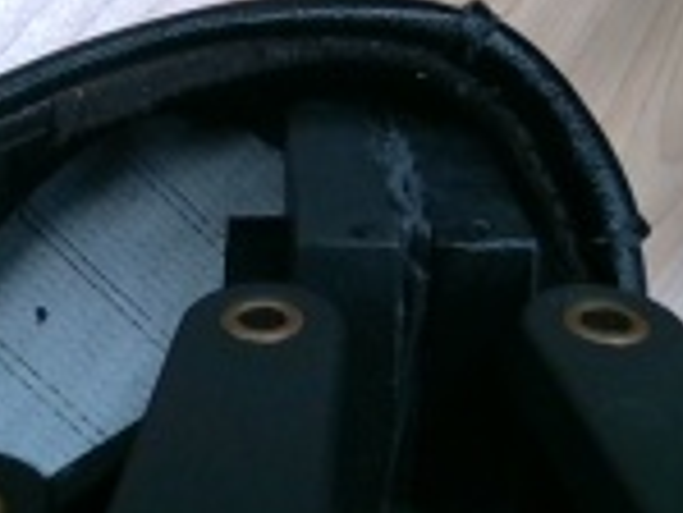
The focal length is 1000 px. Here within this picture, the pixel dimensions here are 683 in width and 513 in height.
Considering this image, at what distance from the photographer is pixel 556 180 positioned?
0.122 meters

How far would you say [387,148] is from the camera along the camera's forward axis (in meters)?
0.110

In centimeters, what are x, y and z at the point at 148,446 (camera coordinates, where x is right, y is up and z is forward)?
(-1.2, -1.2, 6.3)

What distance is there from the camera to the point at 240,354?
0.073 m

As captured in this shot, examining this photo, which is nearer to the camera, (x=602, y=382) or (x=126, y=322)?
(x=602, y=382)

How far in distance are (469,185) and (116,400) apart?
86 mm

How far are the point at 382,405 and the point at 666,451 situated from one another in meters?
0.028

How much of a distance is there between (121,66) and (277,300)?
0.163 feet

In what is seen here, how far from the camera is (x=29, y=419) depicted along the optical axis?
15.6 centimetres

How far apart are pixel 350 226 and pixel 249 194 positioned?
8.4 cm

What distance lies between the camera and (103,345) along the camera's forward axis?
0.163m

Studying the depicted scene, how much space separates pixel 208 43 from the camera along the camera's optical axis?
11.8 centimetres

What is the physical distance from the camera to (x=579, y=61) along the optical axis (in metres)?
0.212

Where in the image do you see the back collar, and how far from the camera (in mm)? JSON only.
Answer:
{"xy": [373, 52], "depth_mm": 121}

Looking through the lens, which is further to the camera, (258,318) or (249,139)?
(249,139)

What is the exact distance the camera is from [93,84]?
11.7cm

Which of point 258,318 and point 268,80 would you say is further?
point 268,80

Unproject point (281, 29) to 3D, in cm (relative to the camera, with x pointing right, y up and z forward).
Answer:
(-0.7, 2.7, 11.8)
